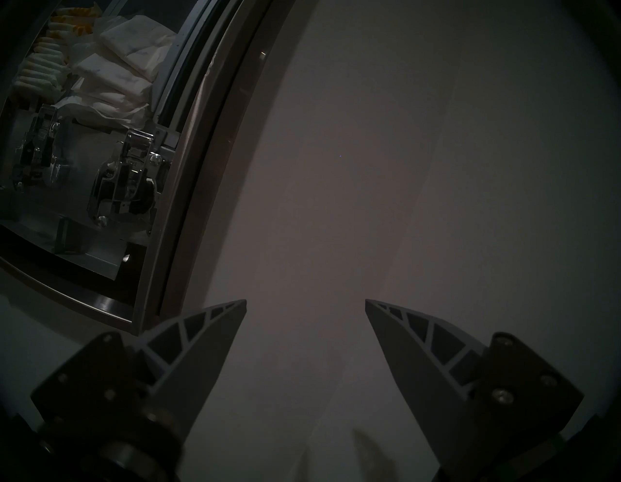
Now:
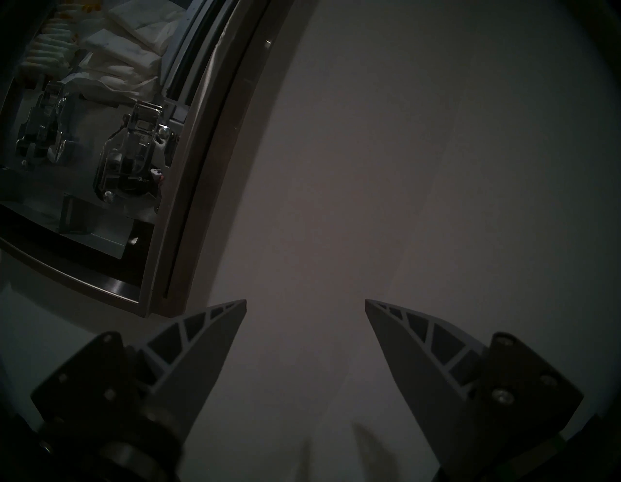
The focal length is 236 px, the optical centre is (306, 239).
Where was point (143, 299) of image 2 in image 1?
[136, 318]
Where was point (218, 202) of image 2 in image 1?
[209, 223]
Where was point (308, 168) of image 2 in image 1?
[296, 190]
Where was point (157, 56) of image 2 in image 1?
[148, 83]
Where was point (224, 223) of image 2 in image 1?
[214, 244]
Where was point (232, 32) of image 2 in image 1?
[220, 61]
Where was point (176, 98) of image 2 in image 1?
[167, 125]
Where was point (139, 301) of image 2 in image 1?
[132, 321]
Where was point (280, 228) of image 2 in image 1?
[269, 248]
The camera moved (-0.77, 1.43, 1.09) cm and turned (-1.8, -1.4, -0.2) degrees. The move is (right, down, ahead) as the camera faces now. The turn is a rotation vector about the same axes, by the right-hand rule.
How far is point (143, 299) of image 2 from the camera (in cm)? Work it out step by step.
In image 1: (136, 318)
Lens distortion: too large to triangulate
Depth ~ 21.7 cm
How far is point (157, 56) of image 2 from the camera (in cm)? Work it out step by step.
In image 1: (148, 83)
Lens distortion: too large to triangulate
Depth ~ 18.7 cm
